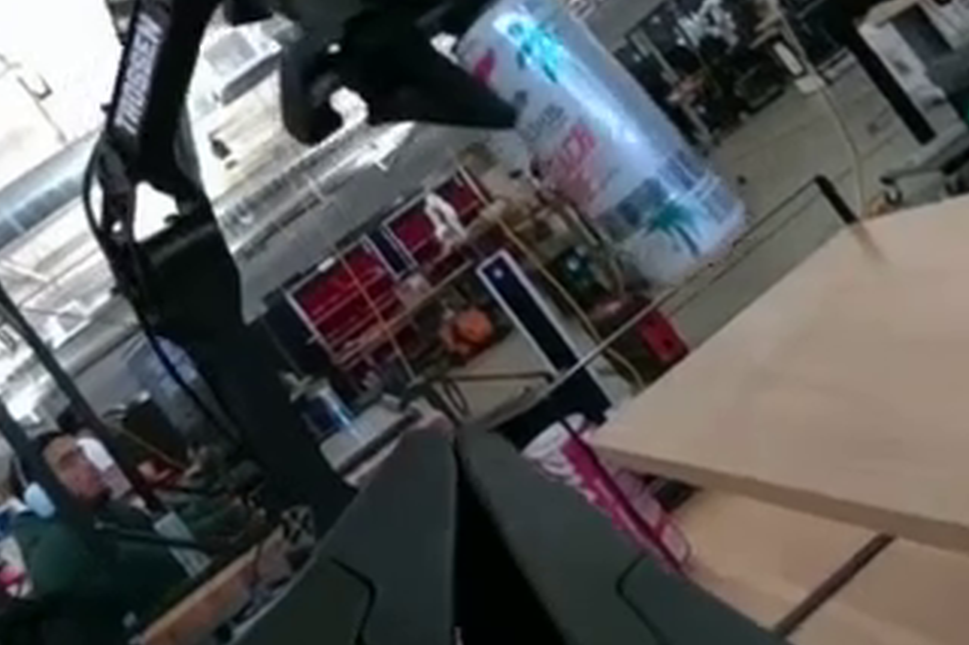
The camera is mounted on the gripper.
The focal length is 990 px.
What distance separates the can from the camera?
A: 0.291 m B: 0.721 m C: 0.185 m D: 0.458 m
D
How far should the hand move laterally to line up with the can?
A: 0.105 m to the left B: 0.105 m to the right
B
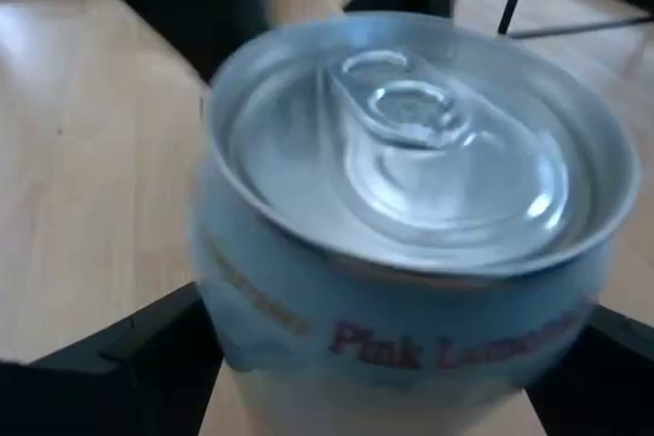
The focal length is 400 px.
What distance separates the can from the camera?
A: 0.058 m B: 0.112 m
A
